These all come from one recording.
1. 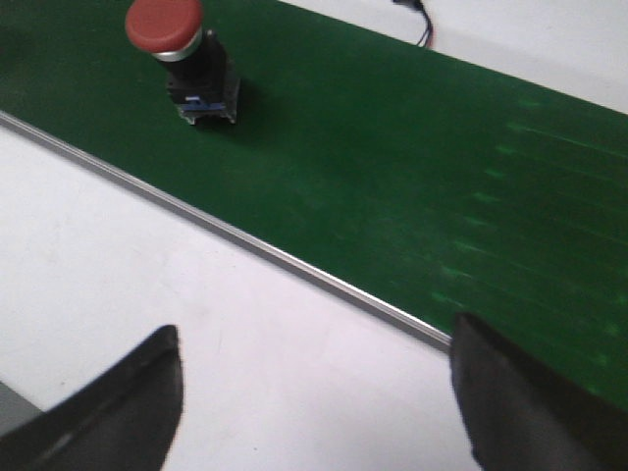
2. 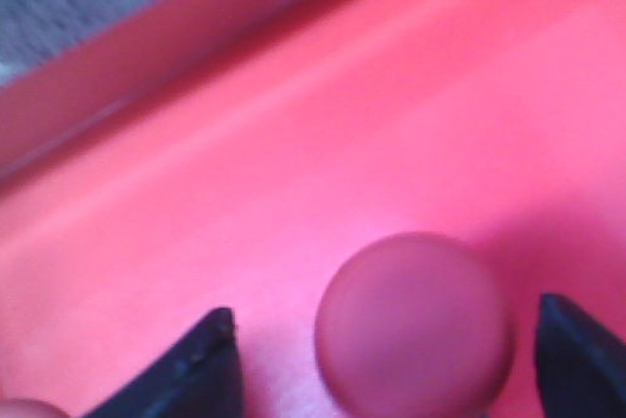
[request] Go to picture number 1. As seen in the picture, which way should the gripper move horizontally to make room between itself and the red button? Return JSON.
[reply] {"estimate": "right"}
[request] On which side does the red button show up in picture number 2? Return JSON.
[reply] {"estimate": "right"}
